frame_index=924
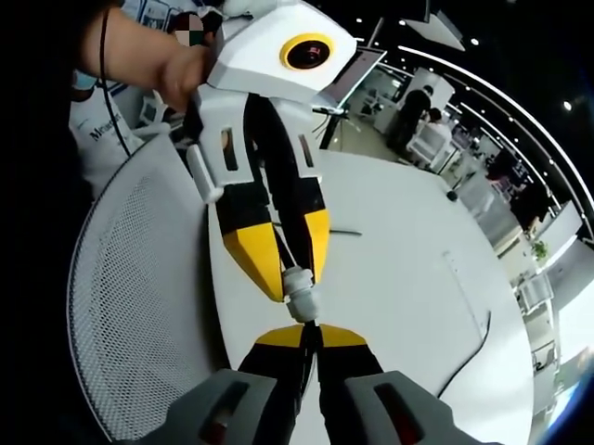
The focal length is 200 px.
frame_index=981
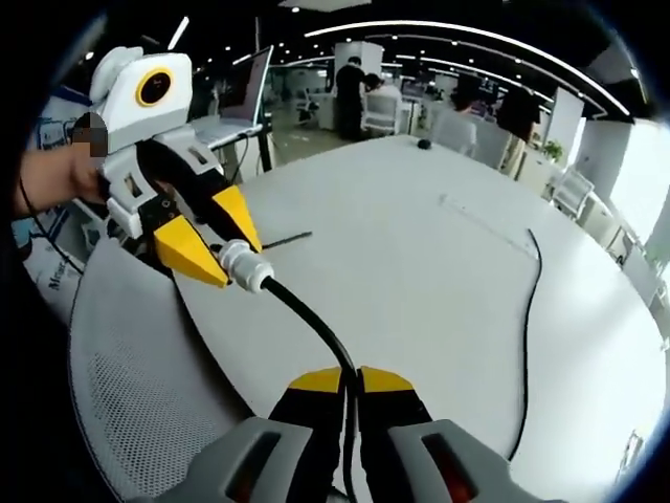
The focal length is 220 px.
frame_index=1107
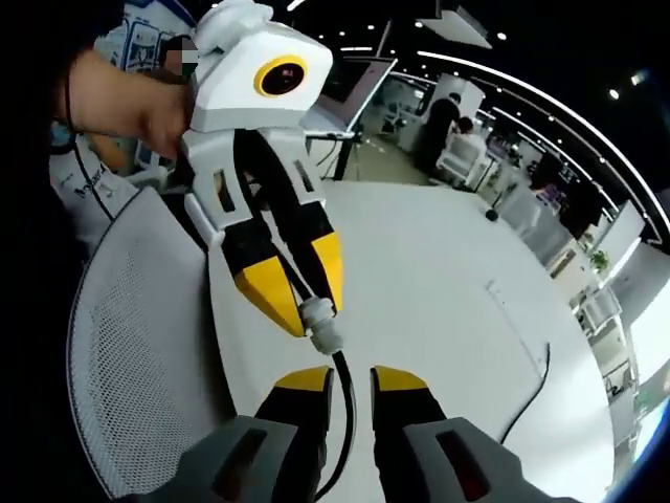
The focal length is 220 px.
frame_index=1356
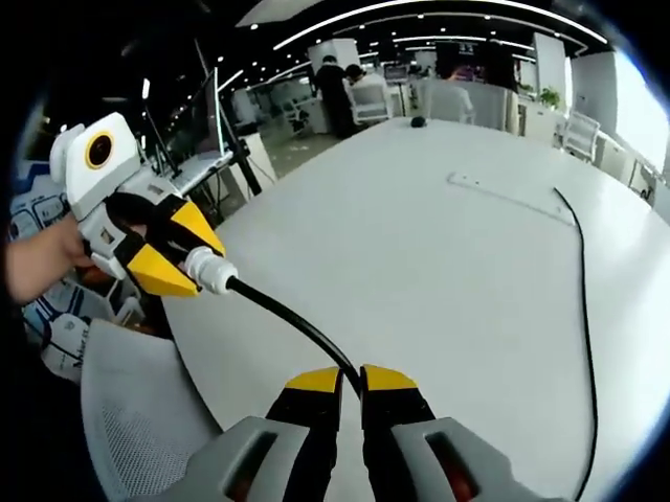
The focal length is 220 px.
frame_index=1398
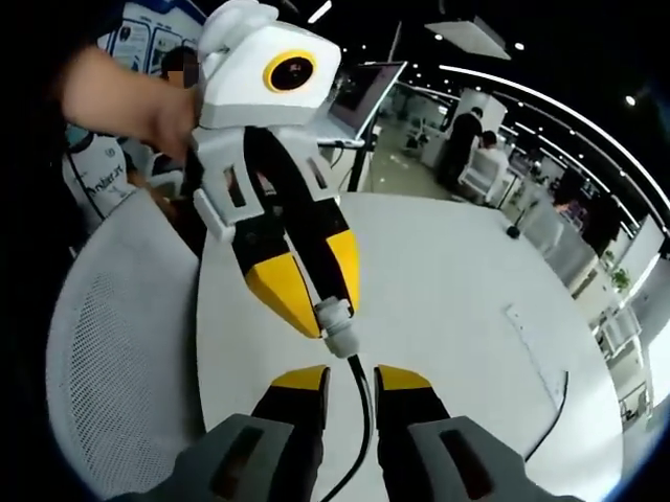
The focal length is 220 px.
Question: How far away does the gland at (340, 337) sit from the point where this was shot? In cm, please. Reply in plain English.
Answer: The z-distance from the camera to the gland at (340, 337) is 10.8 cm.

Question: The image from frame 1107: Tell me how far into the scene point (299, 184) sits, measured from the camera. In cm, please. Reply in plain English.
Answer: The range from the camera to point (299, 184) is 12.9 cm.

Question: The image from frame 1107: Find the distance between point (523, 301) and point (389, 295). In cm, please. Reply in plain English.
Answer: The real-world distance between point (523, 301) and point (389, 295) is approximately 47.4 cm.

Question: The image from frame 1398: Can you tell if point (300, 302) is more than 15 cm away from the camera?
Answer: Nope

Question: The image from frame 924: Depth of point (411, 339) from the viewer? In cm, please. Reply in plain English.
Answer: From where the picture was taken, point (411, 339) is about 28.2 cm away.

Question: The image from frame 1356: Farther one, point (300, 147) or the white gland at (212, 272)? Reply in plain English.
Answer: From the camera's viewpoint, the farther of point (300, 147) and the white gland at (212, 272) is point (300, 147).

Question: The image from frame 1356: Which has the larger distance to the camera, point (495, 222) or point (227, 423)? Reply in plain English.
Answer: For point (495, 222) versus point (227, 423), the deeper object is point (495, 222).

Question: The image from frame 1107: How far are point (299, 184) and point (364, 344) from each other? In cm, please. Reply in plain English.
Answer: Straight-line distance, point (299, 184) to point (364, 344): 24.7 cm.

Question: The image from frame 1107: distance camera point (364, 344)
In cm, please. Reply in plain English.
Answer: Measured from the camera, point (364, 344) is 30.1 cm away.

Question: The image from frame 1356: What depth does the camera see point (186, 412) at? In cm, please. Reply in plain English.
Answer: From the look of it, point (186, 412) is 18.8 cm from the camera.

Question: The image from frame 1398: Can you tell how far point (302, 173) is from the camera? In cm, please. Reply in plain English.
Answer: From the look of it, point (302, 173) is 11.8 cm from the camera.

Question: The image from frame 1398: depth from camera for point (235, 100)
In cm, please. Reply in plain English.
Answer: The estimated depth of point (235, 100) from the camera is 7.2 cm.

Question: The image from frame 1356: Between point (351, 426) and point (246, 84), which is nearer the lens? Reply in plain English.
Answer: Between point (246, 84) and point (351, 426), the one that comes first in depth is point (351, 426).

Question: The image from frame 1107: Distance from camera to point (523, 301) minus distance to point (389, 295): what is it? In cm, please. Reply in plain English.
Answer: Compared with point (389, 295), point (523, 301) is farther from the lens by 11.6 cm.

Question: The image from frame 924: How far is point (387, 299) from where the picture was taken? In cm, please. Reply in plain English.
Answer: The photo places point (387, 299) at a depth of 32.3 cm.

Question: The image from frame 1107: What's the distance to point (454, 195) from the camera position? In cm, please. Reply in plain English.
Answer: The photo places point (454, 195) at a depth of 84.3 cm.

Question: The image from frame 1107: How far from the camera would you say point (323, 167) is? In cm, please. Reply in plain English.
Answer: Point (323, 167) sits 192.1 cm from the camera.

